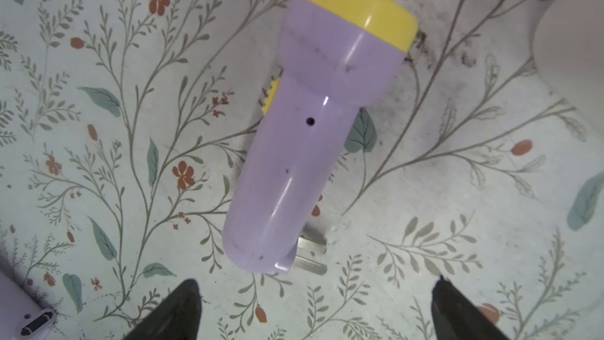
how to center the jaws on the lilac flashlight at [348, 31]? left or right, up or down, how much
(Unit: centimeters) -> 0.9 cm to the right, 7.9 cm up
Report the depth value at the lilac flashlight at [348, 31]. (Unit: centimeters) -> 8.3 cm
